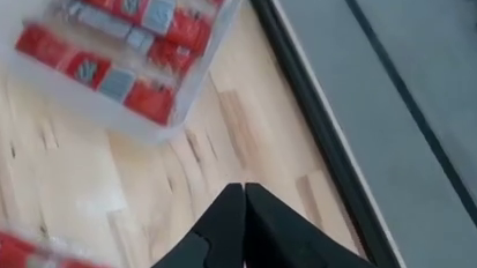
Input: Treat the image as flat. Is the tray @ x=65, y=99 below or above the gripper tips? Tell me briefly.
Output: In the image, the tray @ x=65, y=99 is above the gripper tips.
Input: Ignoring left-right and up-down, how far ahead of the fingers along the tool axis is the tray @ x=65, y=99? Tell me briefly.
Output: 10.0 in more.
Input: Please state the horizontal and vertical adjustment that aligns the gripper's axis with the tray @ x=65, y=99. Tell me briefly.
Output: It's 5.8 in left and 1.5 in down.
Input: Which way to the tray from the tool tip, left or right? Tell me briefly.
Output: Left, I think.
